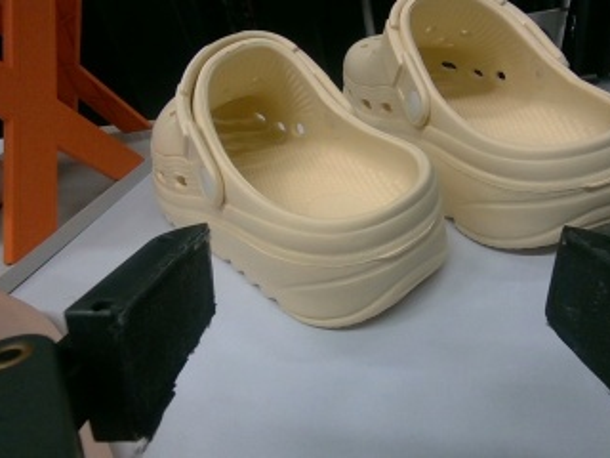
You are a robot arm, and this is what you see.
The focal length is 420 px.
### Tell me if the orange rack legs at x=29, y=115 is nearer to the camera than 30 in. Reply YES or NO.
YES

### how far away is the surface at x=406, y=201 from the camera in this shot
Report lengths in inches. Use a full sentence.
The surface at x=406, y=201 lies at roughly 6.4 in from the camera.

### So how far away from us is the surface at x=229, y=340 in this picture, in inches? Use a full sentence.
From where the picture was taken, the surface at x=229, y=340 is about 7.5 in away.

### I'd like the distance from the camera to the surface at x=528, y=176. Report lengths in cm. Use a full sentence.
In this image, the depth of the surface at x=528, y=176 is roughly 17.0 cm.

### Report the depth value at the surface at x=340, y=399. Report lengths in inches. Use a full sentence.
The camera sees the surface at x=340, y=399 at a depth of 6.0 in.

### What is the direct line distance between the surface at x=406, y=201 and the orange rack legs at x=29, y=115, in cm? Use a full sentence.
The distance from the surface at x=406, y=201 to the orange rack legs at x=29, y=115 is 25.8 cm.

